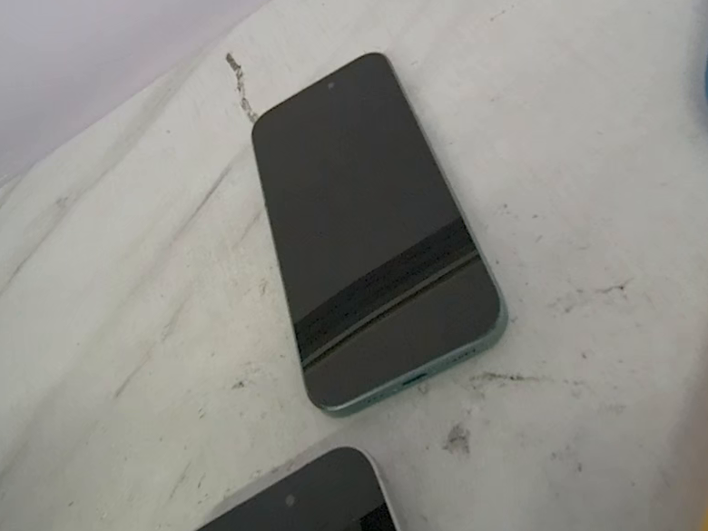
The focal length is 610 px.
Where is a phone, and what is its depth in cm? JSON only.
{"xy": [390, 292], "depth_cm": 21.2}
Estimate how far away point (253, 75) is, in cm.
32.7
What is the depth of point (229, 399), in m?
0.226
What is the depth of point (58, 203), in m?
0.340
